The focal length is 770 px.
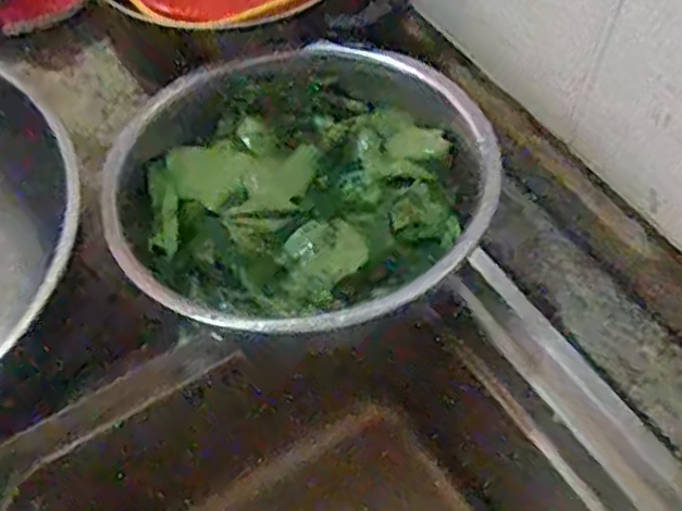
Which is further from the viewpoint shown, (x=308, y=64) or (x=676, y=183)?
(x=308, y=64)

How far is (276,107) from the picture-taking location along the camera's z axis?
614mm

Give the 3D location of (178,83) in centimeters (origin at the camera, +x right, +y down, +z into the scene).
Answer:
(-12.7, -13.4, 61.5)

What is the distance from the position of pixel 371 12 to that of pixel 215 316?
29.7 cm

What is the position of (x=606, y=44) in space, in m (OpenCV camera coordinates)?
(0.180, -0.142, 0.538)

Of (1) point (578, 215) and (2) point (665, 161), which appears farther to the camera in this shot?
(1) point (578, 215)

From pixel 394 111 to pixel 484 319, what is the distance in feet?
0.59

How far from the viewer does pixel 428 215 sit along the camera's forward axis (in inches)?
22.13

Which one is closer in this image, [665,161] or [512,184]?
[665,161]

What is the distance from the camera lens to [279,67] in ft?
2.04

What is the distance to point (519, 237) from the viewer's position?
2.044 ft

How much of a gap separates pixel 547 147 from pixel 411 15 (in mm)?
152

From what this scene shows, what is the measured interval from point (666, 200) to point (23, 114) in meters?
0.52

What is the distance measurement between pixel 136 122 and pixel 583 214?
354 millimetres

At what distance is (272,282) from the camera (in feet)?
1.74

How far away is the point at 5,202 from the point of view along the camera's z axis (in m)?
0.67

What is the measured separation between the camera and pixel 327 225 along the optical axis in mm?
555

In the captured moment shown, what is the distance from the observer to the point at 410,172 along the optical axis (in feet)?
1.93

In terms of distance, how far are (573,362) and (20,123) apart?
0.50 metres

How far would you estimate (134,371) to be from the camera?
22.13 inches

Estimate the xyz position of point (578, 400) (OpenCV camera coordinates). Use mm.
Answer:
(186, 114, 601)
